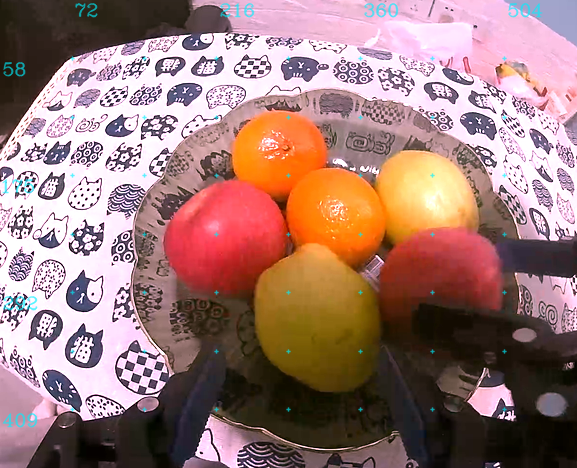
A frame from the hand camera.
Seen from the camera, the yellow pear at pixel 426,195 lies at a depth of 16.0 centimetres.
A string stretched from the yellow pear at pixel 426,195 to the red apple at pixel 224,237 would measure 11.5 centimetres.
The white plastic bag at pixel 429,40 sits 54.6 centimetres from the camera.
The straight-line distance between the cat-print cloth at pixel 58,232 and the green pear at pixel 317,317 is 25.4 centimetres.
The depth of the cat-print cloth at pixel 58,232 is 22.3 centimetres.
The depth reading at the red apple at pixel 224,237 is 15.0 centimetres.
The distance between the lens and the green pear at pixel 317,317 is 12.7 centimetres.
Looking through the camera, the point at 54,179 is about 24.4 centimetres away.
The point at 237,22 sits 73.5 centimetres from the camera.
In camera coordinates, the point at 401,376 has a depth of 8.5 centimetres.
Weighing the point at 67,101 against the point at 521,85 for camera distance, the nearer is the point at 67,101.
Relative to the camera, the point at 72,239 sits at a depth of 22.1 centimetres.
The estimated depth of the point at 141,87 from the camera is 29.4 centimetres.
